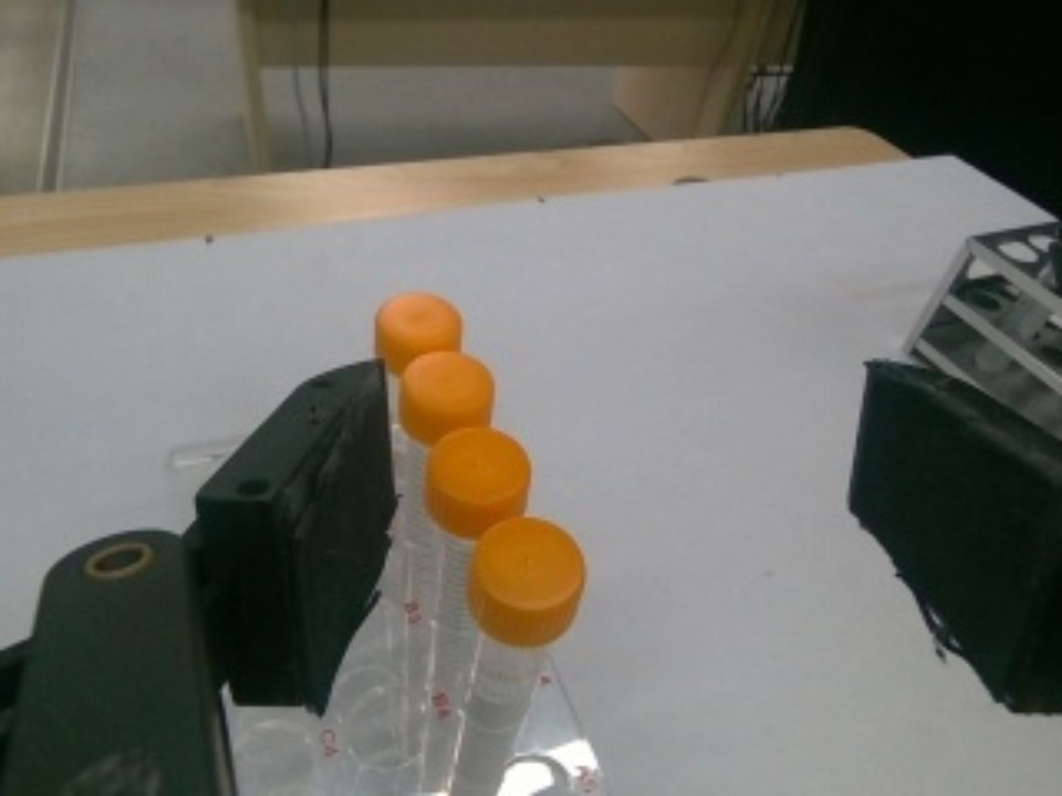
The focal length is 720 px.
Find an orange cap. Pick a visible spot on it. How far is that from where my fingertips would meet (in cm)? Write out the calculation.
Where the fingertips would meet: pixel (616, 439), depth ≈ 11.2 cm
Orange cap: pixel (529, 562), depth ≈ 12.6 cm
Ahead = object depth - fingertip depth = 12.6 - 11.2 = 1.4 cm
Right of the fingertips ≈ -1.4 cm
Down from the fingertips ≈ 2.2 cm
Total distance = sqrt(ahead^2 + right^2 + down^2) = sqrt(1.4^2 + (-1.4)^2 + 2.2^2) = 3.0 cm
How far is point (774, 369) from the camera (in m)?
0.369
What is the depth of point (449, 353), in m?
0.163
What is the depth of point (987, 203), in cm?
55.4
